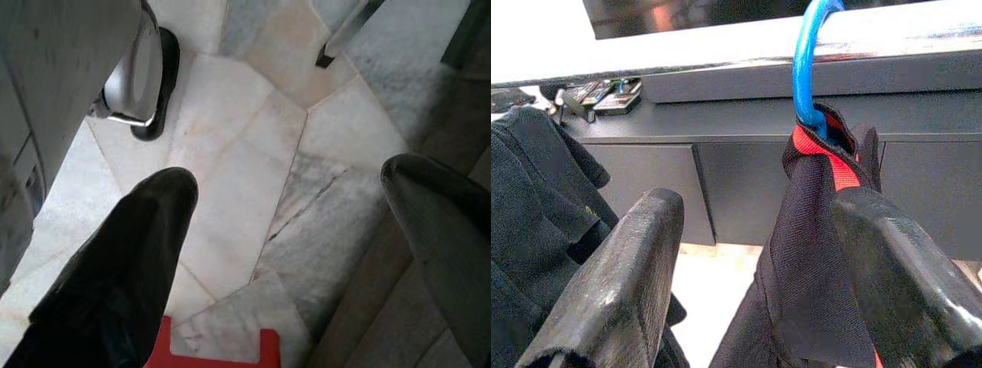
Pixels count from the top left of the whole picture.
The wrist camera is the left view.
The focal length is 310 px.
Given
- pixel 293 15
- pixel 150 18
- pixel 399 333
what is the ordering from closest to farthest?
1. pixel 150 18
2. pixel 399 333
3. pixel 293 15

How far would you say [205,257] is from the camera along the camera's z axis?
0.693 meters

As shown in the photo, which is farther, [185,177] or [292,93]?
[292,93]

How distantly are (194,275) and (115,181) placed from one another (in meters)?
0.273

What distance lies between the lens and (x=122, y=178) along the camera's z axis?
2.013ft

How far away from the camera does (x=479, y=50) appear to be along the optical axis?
0.494m

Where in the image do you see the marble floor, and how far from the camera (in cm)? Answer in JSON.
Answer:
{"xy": [254, 154], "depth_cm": 62.0}

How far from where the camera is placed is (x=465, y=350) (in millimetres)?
71

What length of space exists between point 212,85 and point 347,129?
27.7 centimetres

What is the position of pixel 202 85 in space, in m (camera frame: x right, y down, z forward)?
(-0.079, -0.181, 0.563)

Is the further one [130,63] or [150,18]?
[150,18]

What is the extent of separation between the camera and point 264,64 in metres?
0.560

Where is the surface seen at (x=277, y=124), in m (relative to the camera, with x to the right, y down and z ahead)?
(0.062, -0.115, 0.603)

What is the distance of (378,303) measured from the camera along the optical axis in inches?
21.88

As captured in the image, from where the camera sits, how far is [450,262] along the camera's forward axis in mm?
72

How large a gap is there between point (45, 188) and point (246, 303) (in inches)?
27.14

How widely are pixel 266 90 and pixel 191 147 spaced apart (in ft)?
0.589

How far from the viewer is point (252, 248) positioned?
694 millimetres
